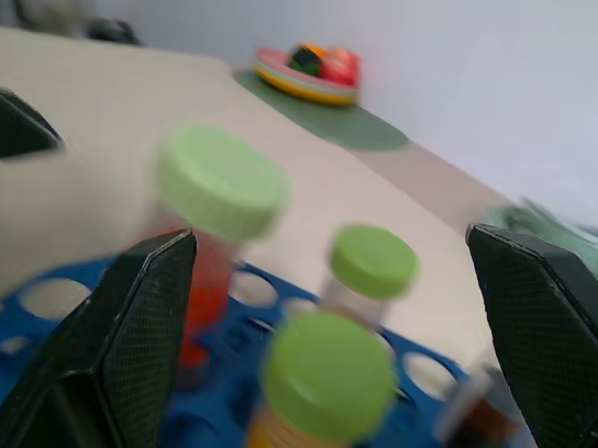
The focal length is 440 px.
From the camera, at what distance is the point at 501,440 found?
0.174 meters

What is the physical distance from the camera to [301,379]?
10.6 centimetres

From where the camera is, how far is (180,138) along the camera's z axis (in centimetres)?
10.8

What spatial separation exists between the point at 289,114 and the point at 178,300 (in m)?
0.601

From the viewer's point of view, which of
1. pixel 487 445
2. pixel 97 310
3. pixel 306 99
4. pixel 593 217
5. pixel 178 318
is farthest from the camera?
pixel 306 99

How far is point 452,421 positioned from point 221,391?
9.9 cm

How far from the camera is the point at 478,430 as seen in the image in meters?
0.176

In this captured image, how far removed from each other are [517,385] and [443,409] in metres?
0.137

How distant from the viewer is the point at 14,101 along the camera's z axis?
0.166 meters

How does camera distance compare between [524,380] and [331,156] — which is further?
[331,156]

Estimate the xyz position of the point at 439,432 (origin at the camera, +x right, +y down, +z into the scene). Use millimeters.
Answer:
(61, 91, 192)

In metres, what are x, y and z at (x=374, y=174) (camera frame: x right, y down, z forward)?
(0.096, -0.064, 0.553)

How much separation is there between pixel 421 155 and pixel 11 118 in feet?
1.970

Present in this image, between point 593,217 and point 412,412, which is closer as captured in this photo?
point 412,412

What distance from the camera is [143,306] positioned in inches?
2.76

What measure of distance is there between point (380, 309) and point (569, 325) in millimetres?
100

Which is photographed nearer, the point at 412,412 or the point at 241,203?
the point at 241,203

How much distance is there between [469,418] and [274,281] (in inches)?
4.69

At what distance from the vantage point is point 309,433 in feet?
0.351

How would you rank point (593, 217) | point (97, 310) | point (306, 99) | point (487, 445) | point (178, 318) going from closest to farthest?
point (97, 310)
point (178, 318)
point (487, 445)
point (593, 217)
point (306, 99)

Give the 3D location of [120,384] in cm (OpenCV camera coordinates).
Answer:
(-2.5, 2.3, 6.2)

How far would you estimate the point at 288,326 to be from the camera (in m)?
0.119

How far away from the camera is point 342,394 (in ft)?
0.344
